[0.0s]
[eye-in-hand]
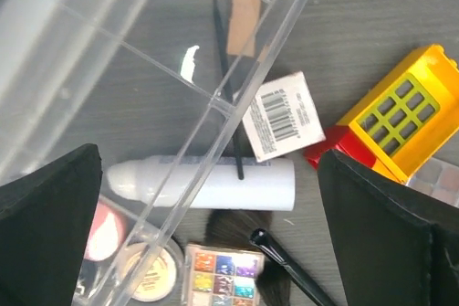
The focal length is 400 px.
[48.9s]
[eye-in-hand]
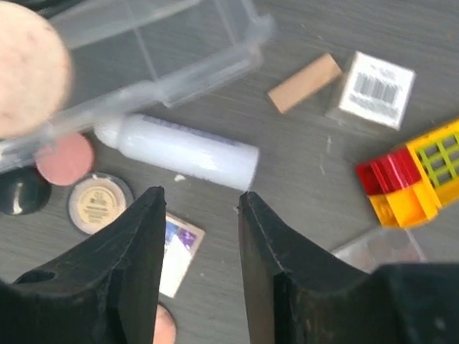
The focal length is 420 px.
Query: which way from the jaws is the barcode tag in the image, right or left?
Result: Right.
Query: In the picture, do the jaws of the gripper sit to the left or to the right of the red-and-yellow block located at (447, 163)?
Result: Left.
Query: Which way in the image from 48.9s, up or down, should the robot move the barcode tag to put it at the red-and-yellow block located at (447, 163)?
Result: Down.
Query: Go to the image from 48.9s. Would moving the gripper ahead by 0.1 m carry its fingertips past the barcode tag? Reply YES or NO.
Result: NO.
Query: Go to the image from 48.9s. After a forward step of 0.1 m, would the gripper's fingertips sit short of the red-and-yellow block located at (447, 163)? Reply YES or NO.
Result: YES.
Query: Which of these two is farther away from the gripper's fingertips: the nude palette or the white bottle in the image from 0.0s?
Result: The nude palette.
